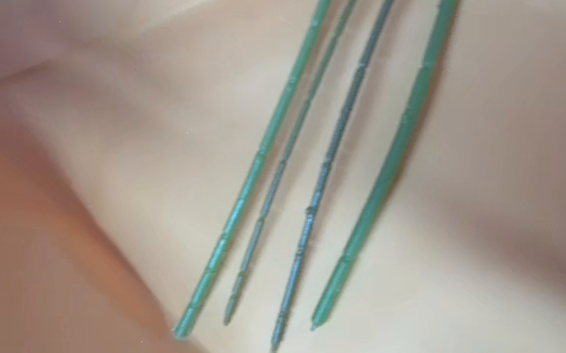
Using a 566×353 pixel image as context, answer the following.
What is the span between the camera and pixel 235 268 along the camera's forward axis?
21.9cm

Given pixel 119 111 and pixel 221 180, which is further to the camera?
pixel 119 111

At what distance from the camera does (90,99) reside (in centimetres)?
26.4

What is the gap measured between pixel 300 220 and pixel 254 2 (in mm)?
94

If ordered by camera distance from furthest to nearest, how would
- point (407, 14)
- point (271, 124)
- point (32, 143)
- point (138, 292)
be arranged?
1. point (32, 143)
2. point (138, 292)
3. point (271, 124)
4. point (407, 14)

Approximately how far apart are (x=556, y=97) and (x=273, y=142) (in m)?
0.11

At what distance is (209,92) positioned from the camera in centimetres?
22.9

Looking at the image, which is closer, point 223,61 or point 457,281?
point 457,281

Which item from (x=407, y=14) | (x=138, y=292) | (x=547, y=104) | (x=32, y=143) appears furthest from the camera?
(x=32, y=143)

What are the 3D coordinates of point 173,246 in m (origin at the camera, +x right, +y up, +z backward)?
(-0.051, -0.030, -0.235)

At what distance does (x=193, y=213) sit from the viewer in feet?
0.76

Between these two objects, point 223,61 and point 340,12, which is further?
point 223,61

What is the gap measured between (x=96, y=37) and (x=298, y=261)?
0.518 feet

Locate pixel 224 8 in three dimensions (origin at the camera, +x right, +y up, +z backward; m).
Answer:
(-0.027, 0.073, -0.227)

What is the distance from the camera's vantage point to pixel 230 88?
22.3 cm

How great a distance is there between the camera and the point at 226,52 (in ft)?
0.74

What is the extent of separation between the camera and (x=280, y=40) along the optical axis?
21.2 centimetres

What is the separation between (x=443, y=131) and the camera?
0.18 m

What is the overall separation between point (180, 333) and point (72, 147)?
0.367 feet

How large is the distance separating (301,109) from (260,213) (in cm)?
4.5

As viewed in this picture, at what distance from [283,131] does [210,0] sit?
72 millimetres

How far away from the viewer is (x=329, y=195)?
0.20 meters

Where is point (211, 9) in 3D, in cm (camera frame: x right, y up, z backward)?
(-3.3, 7.4, -23.0)
